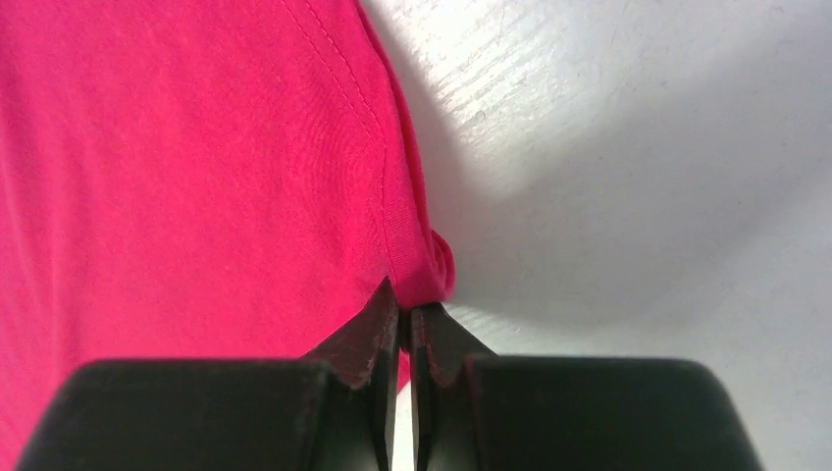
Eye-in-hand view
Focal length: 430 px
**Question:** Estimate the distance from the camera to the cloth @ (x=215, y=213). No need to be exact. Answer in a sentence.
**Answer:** The cloth lies at roughly 17 cm from the camera.

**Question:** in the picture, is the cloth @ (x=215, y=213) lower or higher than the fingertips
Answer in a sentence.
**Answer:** In the picture, the cloth @ (x=215, y=213) appears higher than the fingertips.

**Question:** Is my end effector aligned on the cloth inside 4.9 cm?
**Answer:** No.

